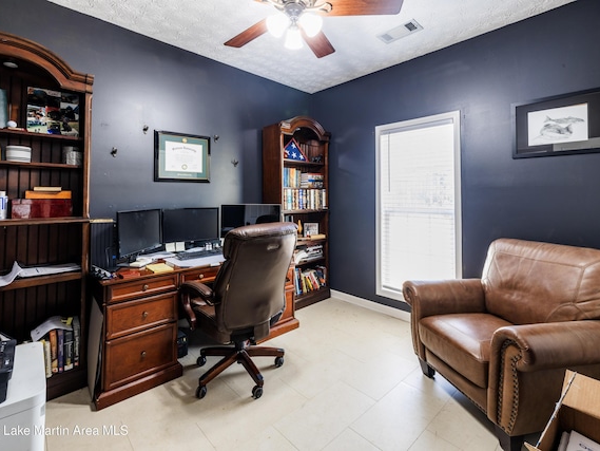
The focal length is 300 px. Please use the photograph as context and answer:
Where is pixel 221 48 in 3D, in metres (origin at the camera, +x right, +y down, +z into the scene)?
(-0.74, -1.66, 2.82)

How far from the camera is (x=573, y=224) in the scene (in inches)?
88.2

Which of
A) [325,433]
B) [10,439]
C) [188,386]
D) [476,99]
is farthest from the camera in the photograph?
[476,99]

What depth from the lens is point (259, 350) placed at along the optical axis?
2291mm

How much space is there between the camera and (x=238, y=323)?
6.25 ft

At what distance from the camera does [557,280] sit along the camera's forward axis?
1895mm

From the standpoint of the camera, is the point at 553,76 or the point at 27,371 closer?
the point at 27,371

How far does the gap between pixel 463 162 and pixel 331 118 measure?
173 cm

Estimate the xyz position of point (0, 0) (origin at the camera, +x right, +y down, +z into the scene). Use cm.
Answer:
(-196, -147, 196)

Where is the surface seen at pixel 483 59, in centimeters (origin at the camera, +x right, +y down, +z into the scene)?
(159, -144, 263)

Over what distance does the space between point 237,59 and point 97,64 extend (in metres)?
1.26

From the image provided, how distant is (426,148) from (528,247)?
4.39 ft

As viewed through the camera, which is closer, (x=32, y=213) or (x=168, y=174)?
(x=32, y=213)

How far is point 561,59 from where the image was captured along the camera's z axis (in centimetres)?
226

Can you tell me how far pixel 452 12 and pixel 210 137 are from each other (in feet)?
7.62

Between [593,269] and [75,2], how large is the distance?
382cm

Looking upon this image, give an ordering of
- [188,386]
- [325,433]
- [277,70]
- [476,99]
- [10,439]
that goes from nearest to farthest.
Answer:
[10,439], [325,433], [188,386], [476,99], [277,70]

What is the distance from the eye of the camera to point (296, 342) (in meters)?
2.68

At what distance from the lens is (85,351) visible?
81.1 inches

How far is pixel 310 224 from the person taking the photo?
3.79m

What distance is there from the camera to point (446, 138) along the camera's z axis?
2.89 meters

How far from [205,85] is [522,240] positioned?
3.14 metres

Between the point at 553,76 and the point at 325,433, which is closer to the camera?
the point at 325,433
